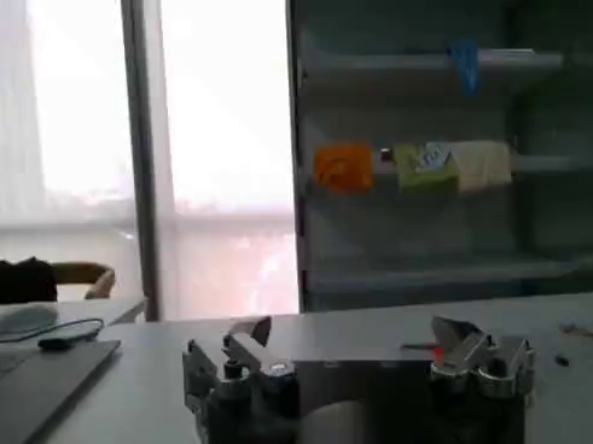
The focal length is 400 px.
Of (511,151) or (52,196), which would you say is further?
(52,196)

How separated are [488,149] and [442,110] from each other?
0.441m

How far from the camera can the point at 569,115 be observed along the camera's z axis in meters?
1.268

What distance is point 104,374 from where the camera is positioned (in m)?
0.510

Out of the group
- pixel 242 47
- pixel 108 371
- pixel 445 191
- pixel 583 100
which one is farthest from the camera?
pixel 242 47

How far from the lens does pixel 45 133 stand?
1.853m

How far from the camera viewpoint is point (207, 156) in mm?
1818

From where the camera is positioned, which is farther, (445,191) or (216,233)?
(216,233)

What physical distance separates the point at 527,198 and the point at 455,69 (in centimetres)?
64.2

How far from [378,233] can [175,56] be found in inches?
46.42

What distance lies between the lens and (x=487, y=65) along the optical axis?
1.255m

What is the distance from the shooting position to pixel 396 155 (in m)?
1.239

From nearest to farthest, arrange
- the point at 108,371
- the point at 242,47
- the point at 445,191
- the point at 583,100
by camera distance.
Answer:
the point at 108,371
the point at 583,100
the point at 445,191
the point at 242,47

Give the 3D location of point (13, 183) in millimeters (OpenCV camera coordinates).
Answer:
(-1248, -168, 1866)

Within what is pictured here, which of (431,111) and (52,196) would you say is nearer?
(431,111)

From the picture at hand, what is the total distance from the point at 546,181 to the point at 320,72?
3.028 ft

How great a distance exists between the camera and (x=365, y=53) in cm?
162.2

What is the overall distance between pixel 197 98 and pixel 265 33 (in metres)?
0.413

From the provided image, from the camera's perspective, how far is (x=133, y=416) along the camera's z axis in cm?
40.2

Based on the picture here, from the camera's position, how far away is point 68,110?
184.7 cm

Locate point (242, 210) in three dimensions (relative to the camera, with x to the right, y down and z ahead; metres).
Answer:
(-0.239, -0.051, 1.821)

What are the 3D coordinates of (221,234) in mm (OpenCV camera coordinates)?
(-333, 58, 1832)

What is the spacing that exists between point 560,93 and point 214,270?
1.542m
